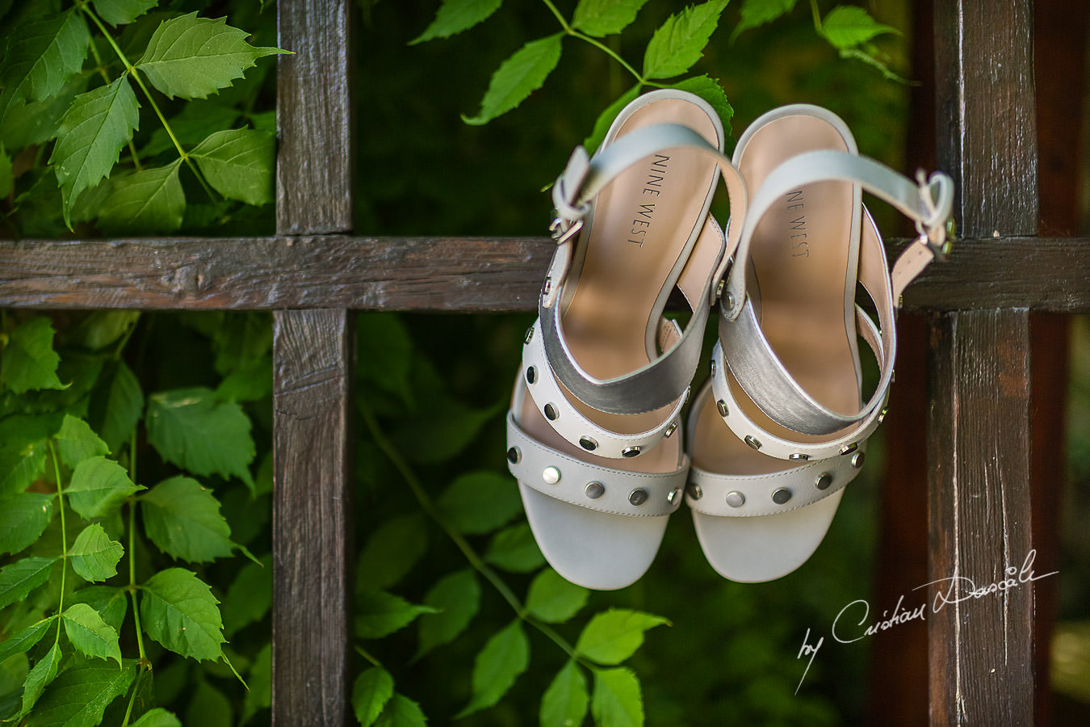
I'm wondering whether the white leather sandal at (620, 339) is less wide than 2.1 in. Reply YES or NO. NO.
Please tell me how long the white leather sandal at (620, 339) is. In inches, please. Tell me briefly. Somewhere around 8.6 in.
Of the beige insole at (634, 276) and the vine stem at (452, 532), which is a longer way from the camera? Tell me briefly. The vine stem is further.
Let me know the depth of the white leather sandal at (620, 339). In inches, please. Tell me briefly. Around 12.9 in.
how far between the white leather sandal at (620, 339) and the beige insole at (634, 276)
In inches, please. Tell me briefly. About 1.2 in, straight-line.
